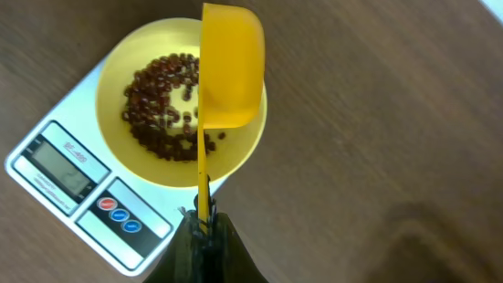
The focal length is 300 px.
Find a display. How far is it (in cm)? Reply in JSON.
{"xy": [46, 155], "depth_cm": 25.3}
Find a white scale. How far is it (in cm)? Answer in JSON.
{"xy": [119, 211], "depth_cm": 25.8}
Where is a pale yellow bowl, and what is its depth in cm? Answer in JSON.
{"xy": [168, 36], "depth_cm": 22.6}
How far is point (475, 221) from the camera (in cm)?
32.6
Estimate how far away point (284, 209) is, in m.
0.297
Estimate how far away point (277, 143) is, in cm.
30.1
